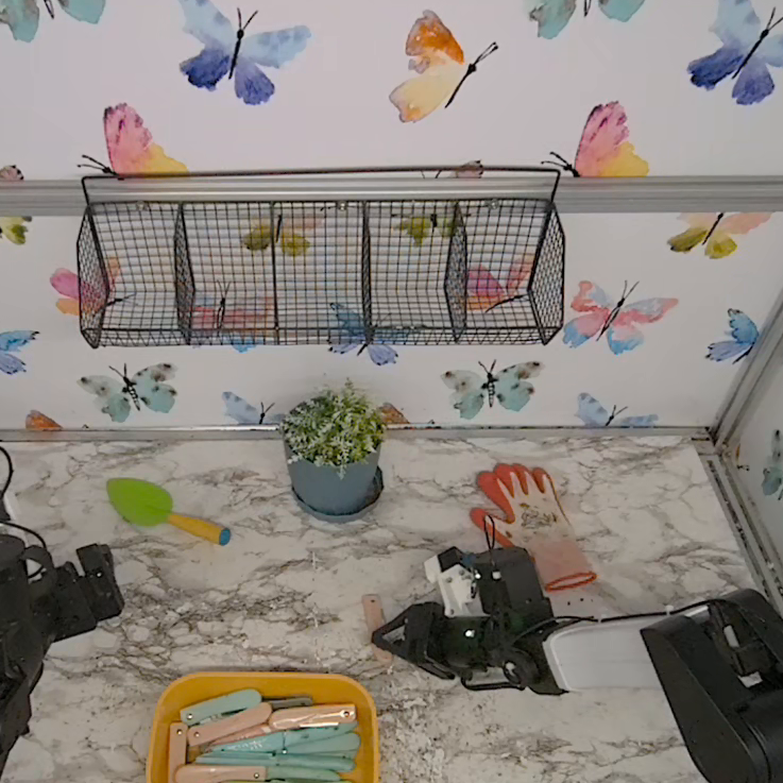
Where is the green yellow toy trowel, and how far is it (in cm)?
(145, 501), 116.1 cm
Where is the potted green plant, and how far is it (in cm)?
(334, 437), 101.0 cm
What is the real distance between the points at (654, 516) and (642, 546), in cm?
6.0
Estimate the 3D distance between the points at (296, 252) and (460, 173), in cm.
21.6
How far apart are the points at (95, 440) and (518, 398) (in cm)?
66.0
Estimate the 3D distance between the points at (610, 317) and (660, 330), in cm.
7.3
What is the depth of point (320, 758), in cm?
89.5
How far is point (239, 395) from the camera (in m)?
1.240
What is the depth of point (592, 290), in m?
1.091
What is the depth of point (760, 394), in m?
1.179
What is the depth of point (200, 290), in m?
1.029
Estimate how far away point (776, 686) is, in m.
0.552
